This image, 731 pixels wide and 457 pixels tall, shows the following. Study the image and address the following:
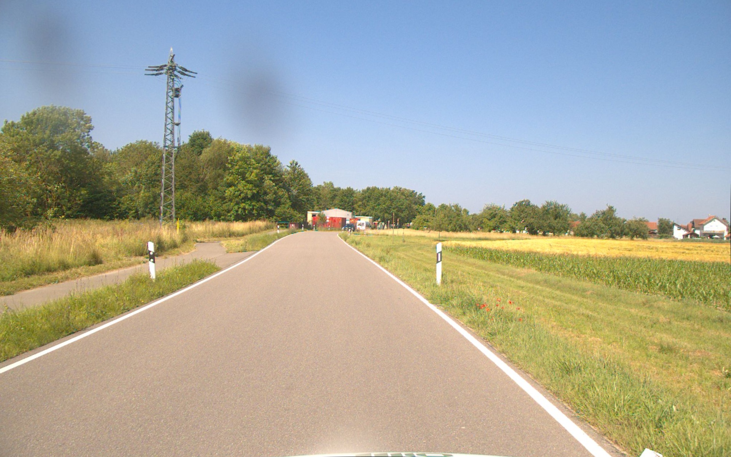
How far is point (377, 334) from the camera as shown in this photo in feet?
28.5

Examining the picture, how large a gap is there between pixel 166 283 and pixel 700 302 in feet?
57.1

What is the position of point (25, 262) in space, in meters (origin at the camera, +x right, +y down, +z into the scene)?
(-9.88, 1.03, 17.57)

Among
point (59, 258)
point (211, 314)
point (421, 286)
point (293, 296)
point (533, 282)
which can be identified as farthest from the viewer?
point (533, 282)

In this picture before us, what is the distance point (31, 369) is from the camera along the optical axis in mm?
6643

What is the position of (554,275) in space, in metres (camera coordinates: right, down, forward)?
(8.47, 2.26, 28.43)

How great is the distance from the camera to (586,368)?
19.8ft

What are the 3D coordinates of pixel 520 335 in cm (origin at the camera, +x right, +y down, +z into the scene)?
(195, 138, 805)

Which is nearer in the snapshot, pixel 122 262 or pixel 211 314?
pixel 211 314

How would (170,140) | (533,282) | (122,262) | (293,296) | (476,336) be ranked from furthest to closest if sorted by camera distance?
(170,140) > (533,282) > (122,262) > (293,296) > (476,336)

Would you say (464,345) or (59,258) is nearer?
(464,345)

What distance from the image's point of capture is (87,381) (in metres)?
6.16

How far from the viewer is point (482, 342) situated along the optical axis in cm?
815

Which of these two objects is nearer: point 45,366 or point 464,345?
point 45,366

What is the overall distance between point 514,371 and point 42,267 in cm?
1646

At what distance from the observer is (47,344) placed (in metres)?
8.00

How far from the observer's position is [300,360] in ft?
23.2

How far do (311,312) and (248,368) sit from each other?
14.4ft

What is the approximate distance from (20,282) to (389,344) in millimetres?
12008

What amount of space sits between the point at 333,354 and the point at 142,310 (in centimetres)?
521

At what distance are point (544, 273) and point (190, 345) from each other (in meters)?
25.3

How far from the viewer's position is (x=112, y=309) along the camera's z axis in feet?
35.1

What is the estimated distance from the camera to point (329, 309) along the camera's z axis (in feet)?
37.2
